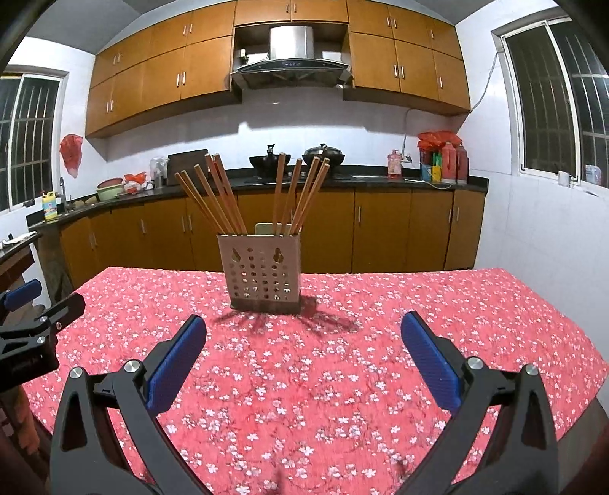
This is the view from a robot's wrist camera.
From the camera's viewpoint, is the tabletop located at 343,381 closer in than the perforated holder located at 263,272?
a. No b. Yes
b.
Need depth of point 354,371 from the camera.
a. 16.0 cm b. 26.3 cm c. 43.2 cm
b.
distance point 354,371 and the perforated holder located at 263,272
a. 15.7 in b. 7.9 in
b.
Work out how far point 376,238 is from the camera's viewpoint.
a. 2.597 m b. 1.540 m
b.
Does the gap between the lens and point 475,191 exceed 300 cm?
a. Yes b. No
b.
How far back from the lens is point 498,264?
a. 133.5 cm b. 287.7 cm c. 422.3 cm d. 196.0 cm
a.
